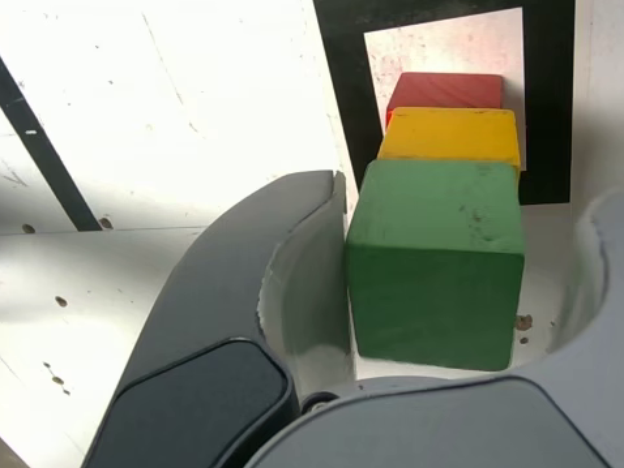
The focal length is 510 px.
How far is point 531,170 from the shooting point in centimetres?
22.0

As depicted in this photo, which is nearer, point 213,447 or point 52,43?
point 213,447

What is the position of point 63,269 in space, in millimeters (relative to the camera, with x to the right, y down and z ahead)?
(-171, 24, 360)

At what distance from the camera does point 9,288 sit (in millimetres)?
394

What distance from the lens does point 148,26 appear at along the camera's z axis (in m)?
0.231

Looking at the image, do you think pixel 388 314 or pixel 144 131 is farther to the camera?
pixel 144 131

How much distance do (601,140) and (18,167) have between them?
1.028ft

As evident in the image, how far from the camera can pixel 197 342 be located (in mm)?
77

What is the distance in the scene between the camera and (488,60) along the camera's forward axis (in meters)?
0.198

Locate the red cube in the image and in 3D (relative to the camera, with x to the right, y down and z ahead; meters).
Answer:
[448,90], at (0.052, -0.055, 0.192)

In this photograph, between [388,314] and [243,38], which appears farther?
[243,38]

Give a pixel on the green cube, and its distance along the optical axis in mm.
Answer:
(435, 303), 114 mm

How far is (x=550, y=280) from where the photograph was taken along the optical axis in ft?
0.827

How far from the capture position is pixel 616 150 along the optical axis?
0.669 ft

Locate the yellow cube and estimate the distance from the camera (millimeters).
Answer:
(451, 136), 142 millimeters

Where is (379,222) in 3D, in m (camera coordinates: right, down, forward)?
(0.015, -0.003, 0.115)

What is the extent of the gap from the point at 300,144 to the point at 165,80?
0.235ft

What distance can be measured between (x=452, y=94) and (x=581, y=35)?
2.07 inches

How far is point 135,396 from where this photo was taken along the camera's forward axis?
0.071 m

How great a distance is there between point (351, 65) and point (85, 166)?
0.169 meters
